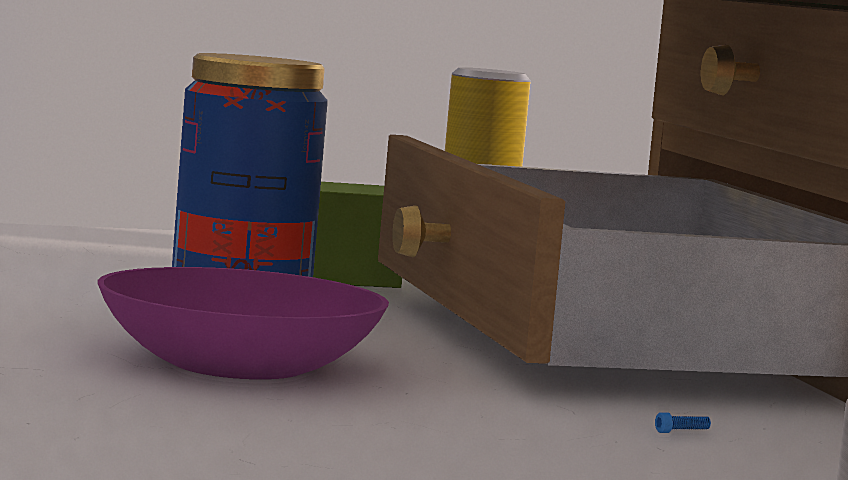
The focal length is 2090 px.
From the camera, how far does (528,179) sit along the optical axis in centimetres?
127.8

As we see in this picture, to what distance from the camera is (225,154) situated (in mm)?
1144

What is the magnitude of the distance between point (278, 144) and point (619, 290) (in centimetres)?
24.5

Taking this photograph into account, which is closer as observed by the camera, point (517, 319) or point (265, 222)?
point (517, 319)

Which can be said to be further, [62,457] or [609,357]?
[609,357]

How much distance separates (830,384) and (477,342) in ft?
0.624

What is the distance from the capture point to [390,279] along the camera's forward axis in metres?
1.295

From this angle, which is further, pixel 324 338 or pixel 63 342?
pixel 63 342

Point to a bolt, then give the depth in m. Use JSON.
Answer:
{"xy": [680, 422], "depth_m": 0.942}

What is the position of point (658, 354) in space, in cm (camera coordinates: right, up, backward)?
(11.2, -5.5, -99.9)

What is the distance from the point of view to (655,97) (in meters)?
1.298

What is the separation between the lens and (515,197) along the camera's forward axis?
1.009m

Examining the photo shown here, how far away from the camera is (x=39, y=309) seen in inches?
43.76

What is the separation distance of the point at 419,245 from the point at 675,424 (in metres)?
0.217

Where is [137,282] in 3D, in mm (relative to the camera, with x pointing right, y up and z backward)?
(-142, -21, -1036)

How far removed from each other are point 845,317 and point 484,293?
17.8 centimetres

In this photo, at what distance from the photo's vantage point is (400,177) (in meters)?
1.228

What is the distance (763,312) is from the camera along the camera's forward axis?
100.9 centimetres
